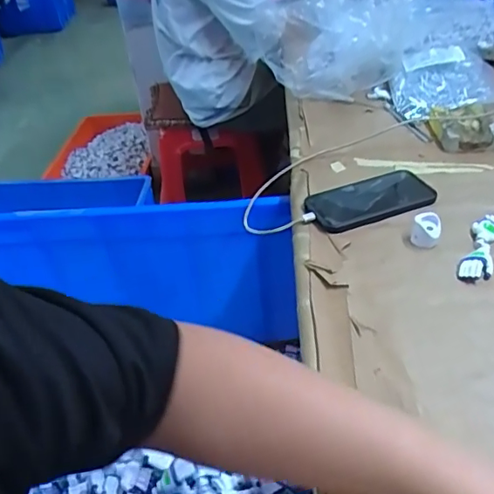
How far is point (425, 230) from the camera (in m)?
0.57
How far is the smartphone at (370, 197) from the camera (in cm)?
65.6
